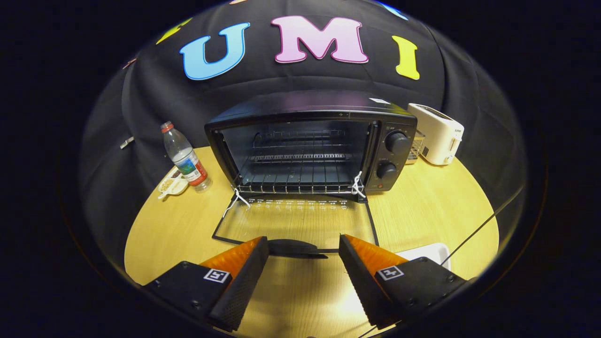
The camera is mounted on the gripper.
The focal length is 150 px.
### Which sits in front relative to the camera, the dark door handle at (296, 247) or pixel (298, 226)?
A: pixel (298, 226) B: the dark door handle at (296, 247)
B

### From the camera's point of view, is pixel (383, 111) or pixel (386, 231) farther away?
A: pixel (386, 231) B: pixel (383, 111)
A

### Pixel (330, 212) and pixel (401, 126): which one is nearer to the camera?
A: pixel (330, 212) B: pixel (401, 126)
B

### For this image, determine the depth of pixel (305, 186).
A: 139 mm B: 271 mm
B

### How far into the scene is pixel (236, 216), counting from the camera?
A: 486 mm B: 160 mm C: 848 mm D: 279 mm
D

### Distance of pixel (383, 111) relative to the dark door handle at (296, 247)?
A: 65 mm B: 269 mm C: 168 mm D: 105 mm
B

